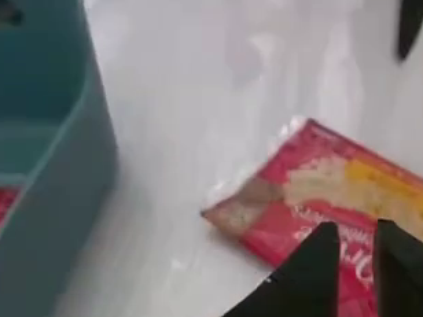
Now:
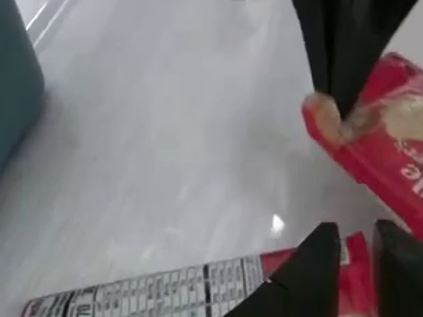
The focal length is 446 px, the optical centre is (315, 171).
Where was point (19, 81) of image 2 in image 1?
[102, 151]
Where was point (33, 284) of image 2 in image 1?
out of view
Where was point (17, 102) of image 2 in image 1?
[99, 170]
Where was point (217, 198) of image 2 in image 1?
hidden
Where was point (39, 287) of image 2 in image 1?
out of view
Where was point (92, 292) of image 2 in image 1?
out of view
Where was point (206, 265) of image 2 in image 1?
out of view
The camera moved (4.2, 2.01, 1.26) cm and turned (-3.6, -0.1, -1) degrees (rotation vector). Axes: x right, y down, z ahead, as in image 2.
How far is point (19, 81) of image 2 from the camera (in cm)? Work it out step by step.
In image 1: (102, 151)
Lens distortion: small
With the camera's turn undone = (102, 151) rotated by (3.6, 0.1, 1) degrees = (103, 119)
Disparity in x = 103 - 19 = 84 px
Pixels from centre = 103 - 315 = -212 px
Depth = (focal length * move right - pixels from centre * move ahead) / disparity = (446 * 4.2 - (-212) * 1.26) / 84 = (1873.2 - (-267.12)) / 84 = 2140.32 / 84 = 25.5 cm
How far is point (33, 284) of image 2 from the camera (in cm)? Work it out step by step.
In image 1: out of view, so can't triangulate
Depth by eye ~ 21.7 cm
